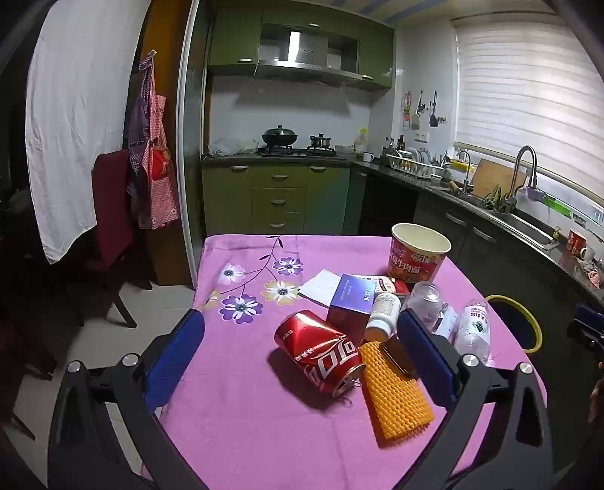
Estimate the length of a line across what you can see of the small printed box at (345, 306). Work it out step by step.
Physical size ~ 5.1 cm
Edges: (331, 302), (369, 315)
Apparent size = sqrt((369 - 331)**2 + (315 - 302)**2) = 40 px
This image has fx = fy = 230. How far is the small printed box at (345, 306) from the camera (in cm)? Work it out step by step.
Depth = focal length * physical size / apparent size = 230 * 5.1 / 40 = 29.3 cm
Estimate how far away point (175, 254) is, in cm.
135.7
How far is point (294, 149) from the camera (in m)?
1.997
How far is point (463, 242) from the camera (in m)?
0.903
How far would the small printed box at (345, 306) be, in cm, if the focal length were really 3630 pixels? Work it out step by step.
Depth = focal length * physical size / apparent size = 3630 * 5.1 / 40 = 462.8 cm
